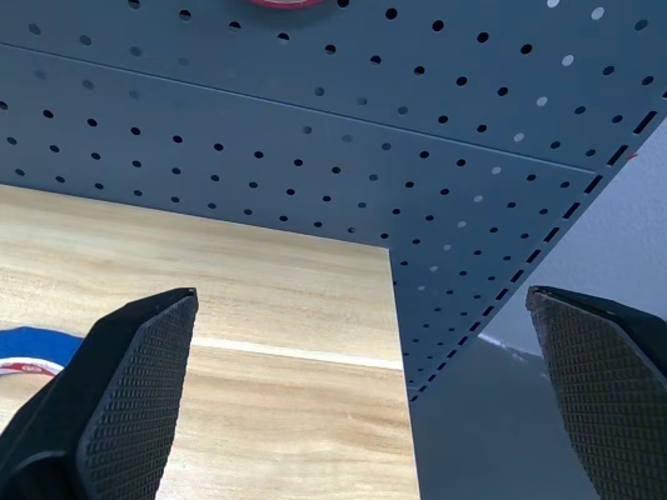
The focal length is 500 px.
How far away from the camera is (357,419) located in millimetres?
244

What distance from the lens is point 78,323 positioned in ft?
0.816

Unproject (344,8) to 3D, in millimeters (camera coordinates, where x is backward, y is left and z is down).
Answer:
(-236, -5, -116)

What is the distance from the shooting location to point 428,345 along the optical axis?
52.4 centimetres

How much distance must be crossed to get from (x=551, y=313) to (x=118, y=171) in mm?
287

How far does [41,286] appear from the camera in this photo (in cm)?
26.1

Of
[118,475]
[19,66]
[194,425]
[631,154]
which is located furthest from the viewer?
[631,154]

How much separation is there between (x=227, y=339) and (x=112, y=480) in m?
0.202

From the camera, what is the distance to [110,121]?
28.6 centimetres

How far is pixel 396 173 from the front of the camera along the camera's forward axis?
1.040 ft

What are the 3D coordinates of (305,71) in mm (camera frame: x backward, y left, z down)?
(-263, 15, -95)

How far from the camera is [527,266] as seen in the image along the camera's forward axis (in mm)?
398

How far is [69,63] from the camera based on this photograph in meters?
0.259

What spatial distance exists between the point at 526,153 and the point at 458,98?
0.207 feet

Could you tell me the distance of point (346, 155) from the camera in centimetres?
30.5

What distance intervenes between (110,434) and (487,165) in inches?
11.51

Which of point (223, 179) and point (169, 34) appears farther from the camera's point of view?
point (223, 179)

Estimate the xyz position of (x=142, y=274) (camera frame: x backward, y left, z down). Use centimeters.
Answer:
(-28.8, 11.4, 1.5)

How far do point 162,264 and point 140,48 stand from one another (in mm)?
123

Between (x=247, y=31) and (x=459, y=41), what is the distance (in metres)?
0.107

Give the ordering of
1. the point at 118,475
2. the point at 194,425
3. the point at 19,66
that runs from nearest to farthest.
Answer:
the point at 118,475
the point at 194,425
the point at 19,66

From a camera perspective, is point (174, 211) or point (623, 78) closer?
point (623, 78)

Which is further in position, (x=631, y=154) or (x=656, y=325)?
(x=631, y=154)
